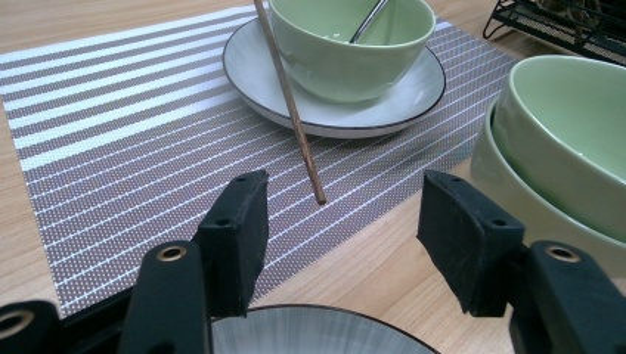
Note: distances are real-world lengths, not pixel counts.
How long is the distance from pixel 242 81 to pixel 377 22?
0.14 meters

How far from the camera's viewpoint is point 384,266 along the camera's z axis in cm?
19.8

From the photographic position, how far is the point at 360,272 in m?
0.19

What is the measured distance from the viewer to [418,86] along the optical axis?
0.29m

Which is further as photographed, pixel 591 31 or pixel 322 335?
pixel 591 31

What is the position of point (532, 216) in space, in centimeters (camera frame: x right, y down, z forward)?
(11.8, 2.1, 17.2)

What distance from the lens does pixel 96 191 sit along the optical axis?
0.19m

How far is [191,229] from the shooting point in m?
0.19

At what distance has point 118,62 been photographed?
0.938 feet

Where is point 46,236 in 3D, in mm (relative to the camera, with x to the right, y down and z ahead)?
(-136, 30, 162)

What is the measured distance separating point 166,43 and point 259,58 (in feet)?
0.38

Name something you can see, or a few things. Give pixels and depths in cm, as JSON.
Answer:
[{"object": "grey plate", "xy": [318, 332], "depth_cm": 14.1}]

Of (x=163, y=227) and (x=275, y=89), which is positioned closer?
(x=163, y=227)

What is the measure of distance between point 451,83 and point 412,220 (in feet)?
0.62

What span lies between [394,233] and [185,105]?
0.20m

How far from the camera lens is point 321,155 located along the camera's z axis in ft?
0.83

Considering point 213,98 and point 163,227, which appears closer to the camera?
point 163,227

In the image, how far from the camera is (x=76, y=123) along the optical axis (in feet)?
0.72
